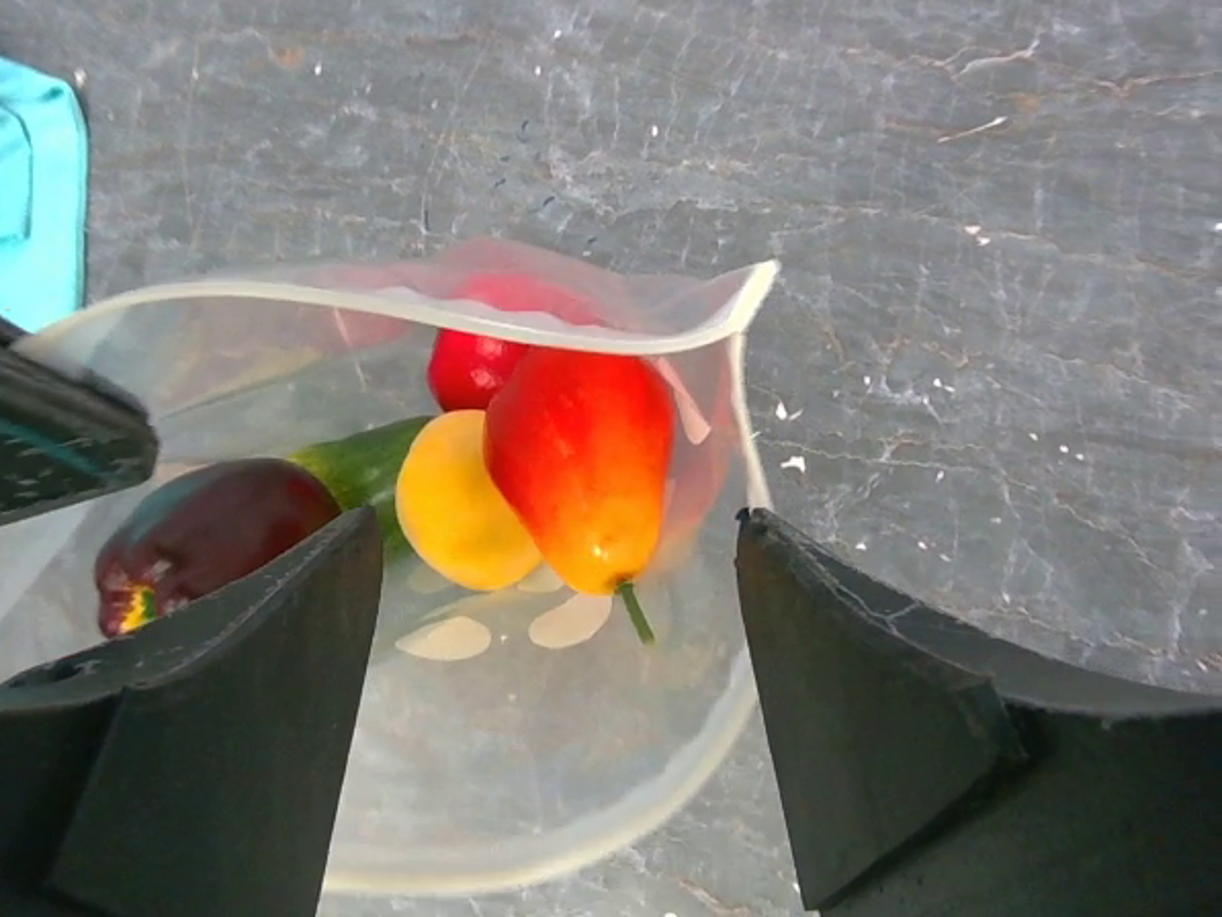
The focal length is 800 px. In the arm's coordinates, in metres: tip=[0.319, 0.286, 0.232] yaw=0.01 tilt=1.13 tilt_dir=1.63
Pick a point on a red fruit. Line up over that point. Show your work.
Red fruit: at (469, 369)
Going straight down, the gripper lands at: (589, 552)
Error right in the image ~ -0.045 m
Error up in the image ~ 0.067 m
Image right, in the arm's axes = (cos(yaw), sin(yaw)) = (cos(0.01), sin(0.01)) = (1.000, 0.010)
Image up, in the arm's axes = (-sin(yaw), cos(yaw)) = (-0.010, 1.000)
Move = error right * image right + error up * image up = -0.045 * (1.000, 0.010) + 0.067 * (-0.010, 1.000) = (-0.046, 0.067) m
Target = tip + move = (0.319, 0.286) + (-0.046, 0.067) = (0.273, 0.353) m
Length of the move = sqrt((-0.046)**2 + 0.067**2) = 0.081 m
Lined up before the move (within 0.02 m)? 0.081 >= 0.02, so no
